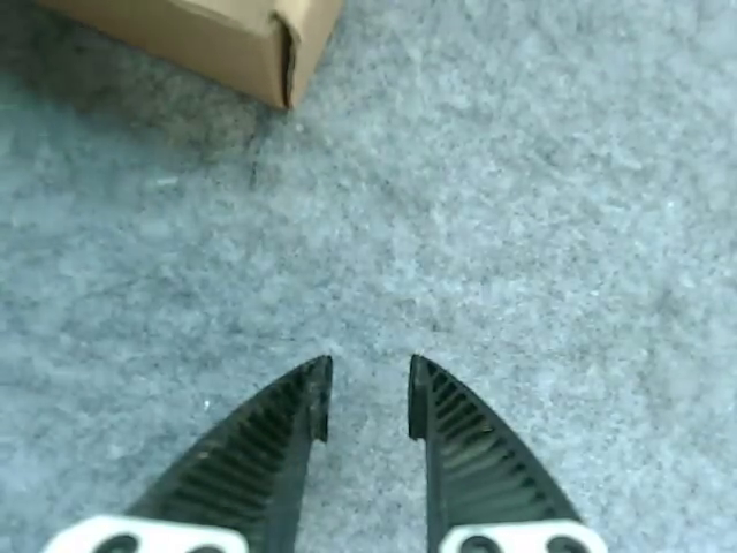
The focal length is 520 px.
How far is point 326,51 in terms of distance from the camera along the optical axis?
0.462 ft

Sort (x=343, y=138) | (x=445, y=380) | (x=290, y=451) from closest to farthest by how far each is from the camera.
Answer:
1. (x=290, y=451)
2. (x=445, y=380)
3. (x=343, y=138)

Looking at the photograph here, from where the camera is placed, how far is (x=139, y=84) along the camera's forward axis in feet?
0.437

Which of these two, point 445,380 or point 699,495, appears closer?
point 445,380

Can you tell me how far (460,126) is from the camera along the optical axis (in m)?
0.144

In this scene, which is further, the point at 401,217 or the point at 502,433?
the point at 401,217

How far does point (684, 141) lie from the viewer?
0.154 meters

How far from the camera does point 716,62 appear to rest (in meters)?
0.159

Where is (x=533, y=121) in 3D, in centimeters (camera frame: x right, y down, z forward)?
(4.3, -4.4, 14.8)

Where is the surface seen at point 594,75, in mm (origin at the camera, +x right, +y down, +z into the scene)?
(62, -59, 152)

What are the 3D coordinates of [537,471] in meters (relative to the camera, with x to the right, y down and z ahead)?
(0.027, 0.034, 0.091)

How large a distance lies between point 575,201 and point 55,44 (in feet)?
0.469

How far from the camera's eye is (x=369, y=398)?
0.438 ft

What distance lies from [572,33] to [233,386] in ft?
0.450

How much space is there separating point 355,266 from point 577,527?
0.080m

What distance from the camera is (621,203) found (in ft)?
0.489

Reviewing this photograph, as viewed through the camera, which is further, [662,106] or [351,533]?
[662,106]

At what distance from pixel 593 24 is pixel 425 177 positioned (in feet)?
0.232

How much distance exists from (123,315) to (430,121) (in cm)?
9.3

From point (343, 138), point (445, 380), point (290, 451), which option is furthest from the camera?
point (343, 138)

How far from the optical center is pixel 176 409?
0.126m

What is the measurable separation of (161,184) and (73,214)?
22mm

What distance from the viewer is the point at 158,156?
13.2 centimetres
